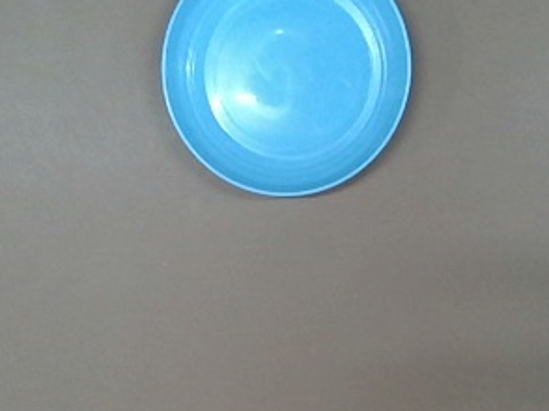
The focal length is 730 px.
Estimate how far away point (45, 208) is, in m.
0.628
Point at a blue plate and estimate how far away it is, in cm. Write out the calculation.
Pixel: (286, 68)
Endpoints: (161, 67), (411, 67)
Size in the image = 411 − 161 = 250 px
Actual size ≈ 20.1 cm
Depth = focal length × actual size ÷ size in the image = 730 × 20.1 ÷ 250 = 58.7 cm
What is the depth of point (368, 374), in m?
0.643
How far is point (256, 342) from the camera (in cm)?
64.2
